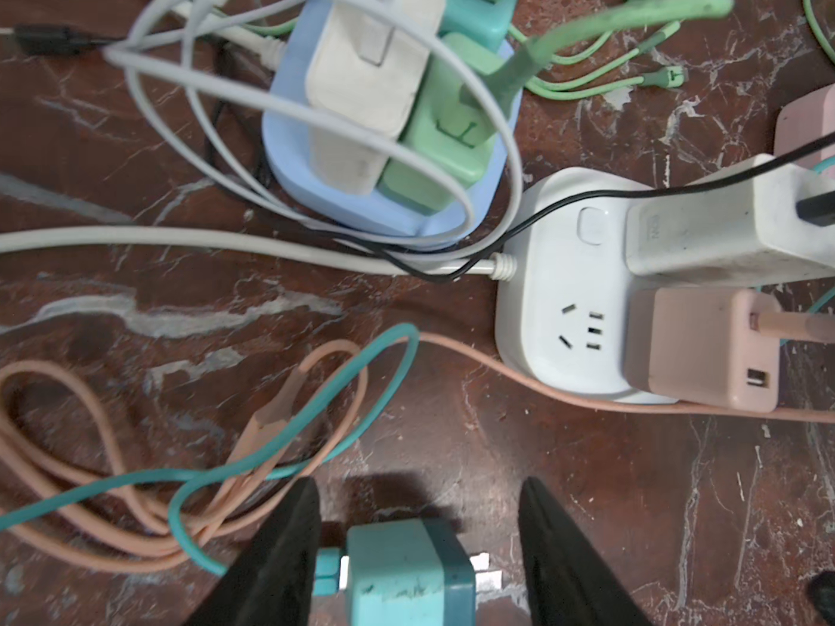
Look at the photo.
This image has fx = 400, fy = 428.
Input: If someone viewed this photo upside down, would the white socket look higher than the teal plug to them?
Output: no
Input: If a tool sits on the left side of the white socket in the camera's view and pushes it sideways, will the white socket move away from the gripper?
Output: yes
Input: Suppose wrapping paper unrolled sideways across the frame reached the white socket first and the teal plug second. Which edge, right or left, did it start at?
Output: right
